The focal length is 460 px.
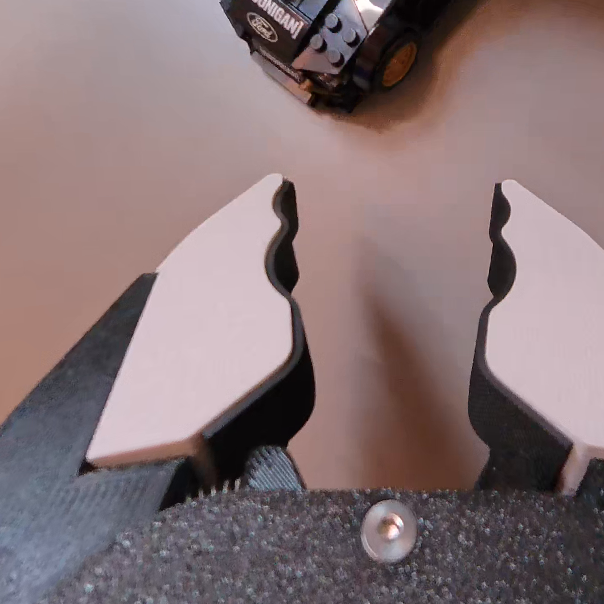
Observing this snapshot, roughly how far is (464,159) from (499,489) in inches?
4.85

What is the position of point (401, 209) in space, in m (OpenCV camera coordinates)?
(0.037, -0.034, 0.162)

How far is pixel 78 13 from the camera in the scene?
22.0 cm

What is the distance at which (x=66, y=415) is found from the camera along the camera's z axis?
0.08m

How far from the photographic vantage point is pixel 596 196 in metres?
0.13

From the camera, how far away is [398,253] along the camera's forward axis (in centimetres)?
16.4

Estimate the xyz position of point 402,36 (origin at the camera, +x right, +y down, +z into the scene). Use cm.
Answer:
(3.2, -8.6, 13.3)

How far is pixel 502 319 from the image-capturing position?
0.08 meters

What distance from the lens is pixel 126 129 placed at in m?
0.21

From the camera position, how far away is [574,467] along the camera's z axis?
2.40 inches

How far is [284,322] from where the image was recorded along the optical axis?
83 mm

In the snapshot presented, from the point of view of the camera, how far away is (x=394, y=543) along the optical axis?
57mm

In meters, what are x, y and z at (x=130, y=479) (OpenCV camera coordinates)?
(-0.019, 0.021, 0.067)
